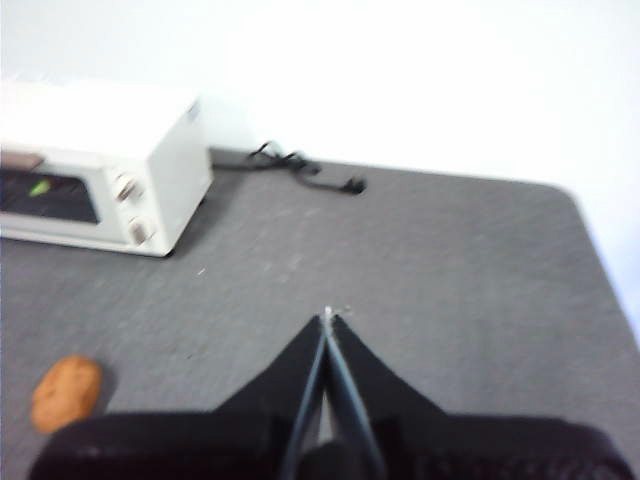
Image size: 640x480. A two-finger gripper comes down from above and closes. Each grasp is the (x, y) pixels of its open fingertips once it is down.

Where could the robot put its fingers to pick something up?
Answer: [[31, 427], [105, 371]]

